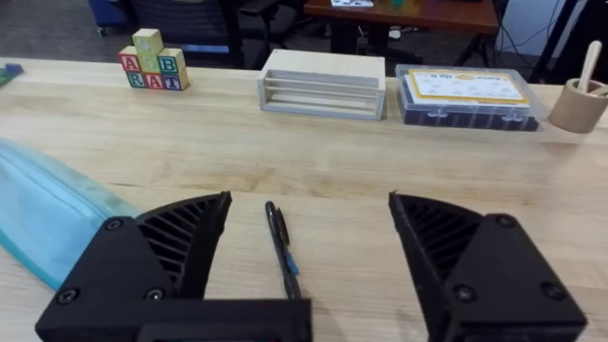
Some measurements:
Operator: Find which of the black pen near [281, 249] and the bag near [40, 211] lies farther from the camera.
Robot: I'd go with the black pen.
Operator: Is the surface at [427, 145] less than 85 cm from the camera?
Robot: yep
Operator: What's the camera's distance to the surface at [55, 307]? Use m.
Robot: 0.106 m.
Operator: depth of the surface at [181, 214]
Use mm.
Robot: Maybe 158 mm.
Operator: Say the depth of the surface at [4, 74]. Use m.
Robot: Roughly 0.621 m.
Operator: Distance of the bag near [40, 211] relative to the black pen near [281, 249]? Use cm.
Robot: 20.0 cm or so.
